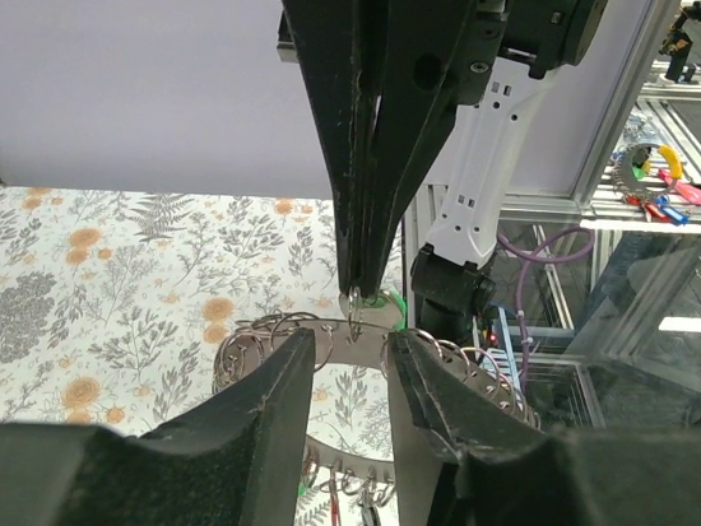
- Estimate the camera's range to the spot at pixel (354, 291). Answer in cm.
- About 16.9 cm
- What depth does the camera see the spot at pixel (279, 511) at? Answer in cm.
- About 8.2 cm
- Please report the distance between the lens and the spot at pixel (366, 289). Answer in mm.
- About 168 mm
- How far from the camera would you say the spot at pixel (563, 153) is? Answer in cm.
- About 79.3 cm
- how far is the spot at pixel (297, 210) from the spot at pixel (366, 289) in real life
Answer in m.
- About 0.649 m
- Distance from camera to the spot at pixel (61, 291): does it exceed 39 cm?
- Yes
